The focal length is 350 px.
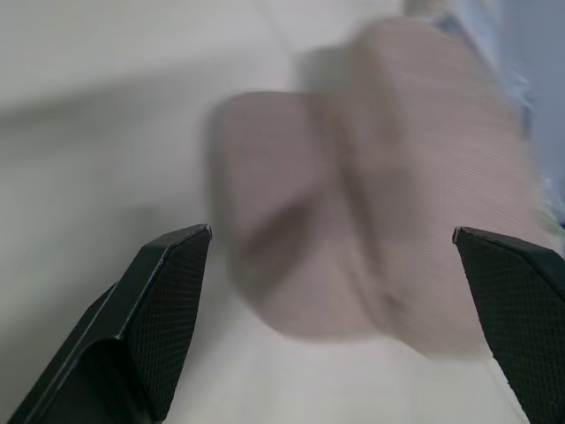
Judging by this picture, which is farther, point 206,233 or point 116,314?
point 206,233

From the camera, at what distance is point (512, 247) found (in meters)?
0.077

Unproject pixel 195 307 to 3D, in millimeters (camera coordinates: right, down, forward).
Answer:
(-21, 25, 89)

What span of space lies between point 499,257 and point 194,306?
0.245 feet

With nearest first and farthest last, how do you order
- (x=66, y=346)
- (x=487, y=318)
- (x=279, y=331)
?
(x=66, y=346), (x=487, y=318), (x=279, y=331)

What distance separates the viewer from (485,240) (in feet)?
0.285

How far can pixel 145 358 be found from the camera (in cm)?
6.3

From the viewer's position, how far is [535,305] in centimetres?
6.9

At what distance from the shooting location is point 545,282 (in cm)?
6.6

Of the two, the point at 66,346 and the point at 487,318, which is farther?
the point at 487,318

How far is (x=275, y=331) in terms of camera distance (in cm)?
14.9

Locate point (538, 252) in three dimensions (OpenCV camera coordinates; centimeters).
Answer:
(5.5, 0.9, 7.3)

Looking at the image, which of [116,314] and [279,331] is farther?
[279,331]

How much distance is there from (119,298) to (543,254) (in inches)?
3.34

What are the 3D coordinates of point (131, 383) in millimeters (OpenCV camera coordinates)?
(-26, 31, 62)

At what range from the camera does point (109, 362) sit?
0.058 meters

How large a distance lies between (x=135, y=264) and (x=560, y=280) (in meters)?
0.083

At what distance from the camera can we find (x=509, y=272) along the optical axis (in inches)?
3.01

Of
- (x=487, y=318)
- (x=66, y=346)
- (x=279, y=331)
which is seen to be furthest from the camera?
(x=279, y=331)

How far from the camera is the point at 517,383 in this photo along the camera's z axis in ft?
0.243
